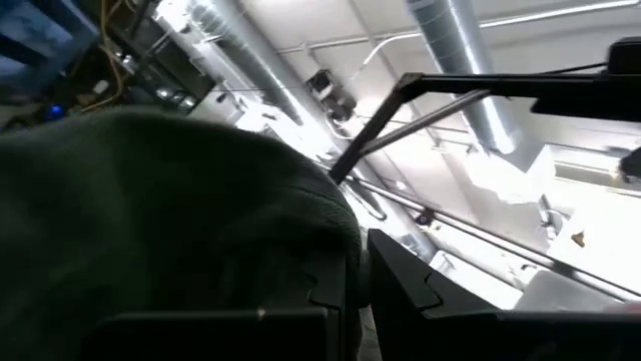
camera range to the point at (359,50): 3.36 meters
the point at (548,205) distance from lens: 3.16 meters
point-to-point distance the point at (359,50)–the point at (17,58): 2.87 meters
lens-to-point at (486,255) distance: 4.64 meters
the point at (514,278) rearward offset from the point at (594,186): 1.92 meters
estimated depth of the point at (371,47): 3.18 meters
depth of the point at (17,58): 1.01 meters
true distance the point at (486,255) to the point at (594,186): 2.22 meters
